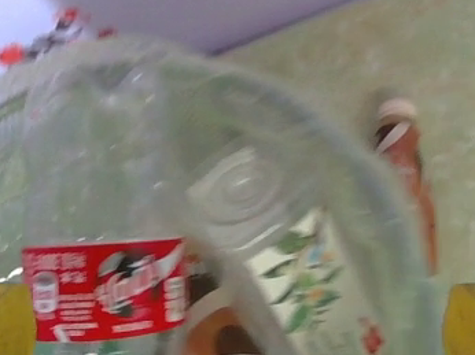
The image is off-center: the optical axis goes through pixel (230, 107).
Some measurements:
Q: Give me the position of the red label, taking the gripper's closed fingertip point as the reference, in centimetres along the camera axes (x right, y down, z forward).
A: -4.5, 3.2, 8.4
